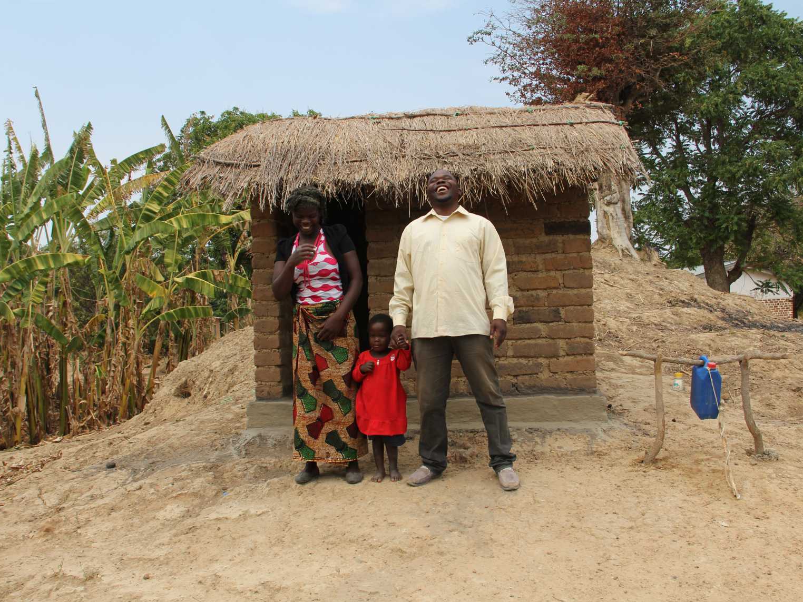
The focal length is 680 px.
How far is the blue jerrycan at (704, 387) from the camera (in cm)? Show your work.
Edge pixels: (706, 355), (702, 419)
Real size ~ 34.6 cm
Size in pixels = sqrt((706 - 702)**2 + (419 - 355)**2) = 64 px
Depth = focal length * real size / size in pixels = 680 * 34.6 / 64 = 367.6 cm
